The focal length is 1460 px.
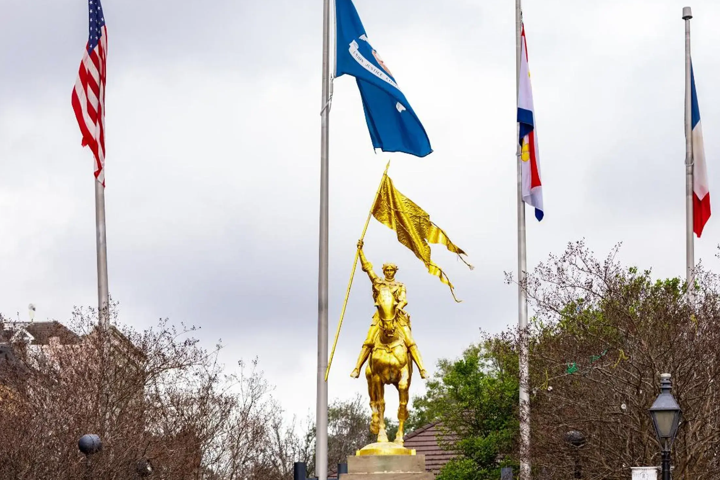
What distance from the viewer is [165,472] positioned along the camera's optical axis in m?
35.4

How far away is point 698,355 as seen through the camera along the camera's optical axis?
3020 centimetres

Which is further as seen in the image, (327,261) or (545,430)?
(545,430)

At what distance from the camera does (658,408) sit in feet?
67.0

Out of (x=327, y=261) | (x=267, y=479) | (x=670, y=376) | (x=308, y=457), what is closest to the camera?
(x=670, y=376)

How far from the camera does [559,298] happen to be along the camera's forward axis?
32.7 m

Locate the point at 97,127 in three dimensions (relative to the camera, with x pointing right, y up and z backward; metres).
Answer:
(-5.73, 2.45, -31.89)

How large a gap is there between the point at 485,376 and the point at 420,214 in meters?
18.7

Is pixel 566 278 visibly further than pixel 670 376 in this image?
Yes

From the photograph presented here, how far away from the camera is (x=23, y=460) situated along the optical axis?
99.2 ft

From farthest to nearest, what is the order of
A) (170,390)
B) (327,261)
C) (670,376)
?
(170,390) → (327,261) → (670,376)

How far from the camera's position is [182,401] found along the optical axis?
40.8 metres

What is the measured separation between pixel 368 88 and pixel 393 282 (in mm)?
4295

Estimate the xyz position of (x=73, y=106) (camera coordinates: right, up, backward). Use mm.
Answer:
(-6176, 2888, -31568)

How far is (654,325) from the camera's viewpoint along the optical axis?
3038 cm

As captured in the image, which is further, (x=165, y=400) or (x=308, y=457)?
(x=308, y=457)

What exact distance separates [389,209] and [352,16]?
4.00m

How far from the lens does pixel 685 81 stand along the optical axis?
35998 mm

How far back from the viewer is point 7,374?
126 feet

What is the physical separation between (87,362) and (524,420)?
10.4 m

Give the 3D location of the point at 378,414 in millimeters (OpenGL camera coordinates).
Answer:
(364, -3376, -28111)

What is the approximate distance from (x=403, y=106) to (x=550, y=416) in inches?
380

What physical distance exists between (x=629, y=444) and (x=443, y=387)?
139 feet
